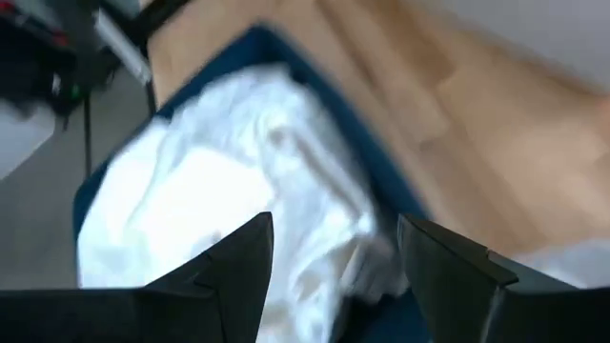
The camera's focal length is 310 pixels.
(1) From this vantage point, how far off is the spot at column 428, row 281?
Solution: Approx. 8.5 centimetres.
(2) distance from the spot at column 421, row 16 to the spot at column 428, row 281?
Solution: Approx. 35.4 centimetres.
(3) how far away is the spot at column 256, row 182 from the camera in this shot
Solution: Approx. 22.6 centimetres.
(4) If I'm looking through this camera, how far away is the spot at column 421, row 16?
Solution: Approx. 35.4 centimetres.
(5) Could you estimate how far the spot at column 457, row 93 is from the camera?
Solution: Approx. 30.9 centimetres.
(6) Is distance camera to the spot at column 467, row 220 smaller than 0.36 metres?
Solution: Yes.
